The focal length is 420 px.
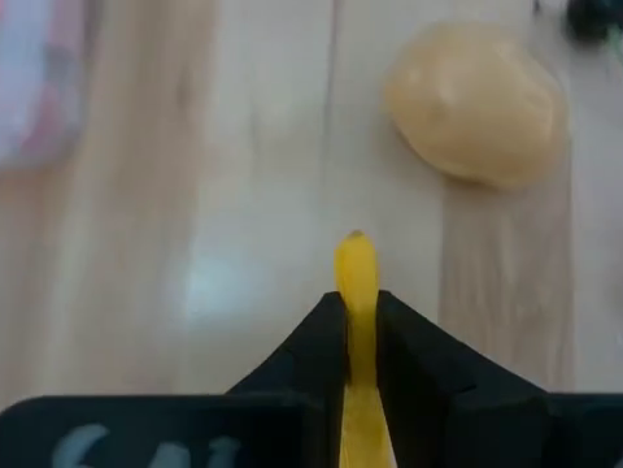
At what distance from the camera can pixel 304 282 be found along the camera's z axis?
0.479ft

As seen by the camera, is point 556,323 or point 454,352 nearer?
point 454,352

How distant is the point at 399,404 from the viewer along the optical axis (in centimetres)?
7.8

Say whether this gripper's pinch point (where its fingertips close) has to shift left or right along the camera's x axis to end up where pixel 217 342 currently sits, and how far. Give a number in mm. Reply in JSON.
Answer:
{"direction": "left", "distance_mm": 44}

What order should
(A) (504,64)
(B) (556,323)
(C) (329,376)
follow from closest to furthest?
(C) (329,376) < (A) (504,64) < (B) (556,323)

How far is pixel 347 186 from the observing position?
150 mm

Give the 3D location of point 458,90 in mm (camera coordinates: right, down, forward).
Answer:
(42, -41, 120)

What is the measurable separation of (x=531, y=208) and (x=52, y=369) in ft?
0.577

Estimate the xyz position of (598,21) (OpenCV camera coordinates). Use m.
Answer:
(0.100, -0.074, 0.144)

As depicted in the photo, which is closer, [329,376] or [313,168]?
[329,376]

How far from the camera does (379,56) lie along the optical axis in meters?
0.157

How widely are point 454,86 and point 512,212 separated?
0.174 ft

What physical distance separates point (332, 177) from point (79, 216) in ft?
0.302

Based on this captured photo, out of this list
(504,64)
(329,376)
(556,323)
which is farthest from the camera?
(556,323)

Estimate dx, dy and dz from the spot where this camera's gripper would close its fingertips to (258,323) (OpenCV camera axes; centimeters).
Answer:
(-3.0, 1.0, 3.5)

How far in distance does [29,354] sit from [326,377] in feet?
0.428

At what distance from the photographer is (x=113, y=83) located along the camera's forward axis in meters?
0.159

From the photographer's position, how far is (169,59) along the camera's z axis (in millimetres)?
159

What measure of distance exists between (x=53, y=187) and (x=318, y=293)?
103 millimetres

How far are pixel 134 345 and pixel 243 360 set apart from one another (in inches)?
1.50

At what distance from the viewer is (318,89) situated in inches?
6.14

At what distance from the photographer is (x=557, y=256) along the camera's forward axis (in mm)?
145

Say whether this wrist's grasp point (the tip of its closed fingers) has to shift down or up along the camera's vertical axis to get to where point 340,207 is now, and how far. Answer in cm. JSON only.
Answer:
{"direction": "up", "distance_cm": 3.0}

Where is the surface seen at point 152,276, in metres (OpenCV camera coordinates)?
(-0.056, 0.015, 0.148)

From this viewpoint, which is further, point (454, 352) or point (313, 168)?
point (313, 168)

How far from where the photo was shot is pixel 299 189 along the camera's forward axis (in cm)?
15.1

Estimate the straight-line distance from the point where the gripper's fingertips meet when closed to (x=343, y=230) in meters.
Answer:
0.044
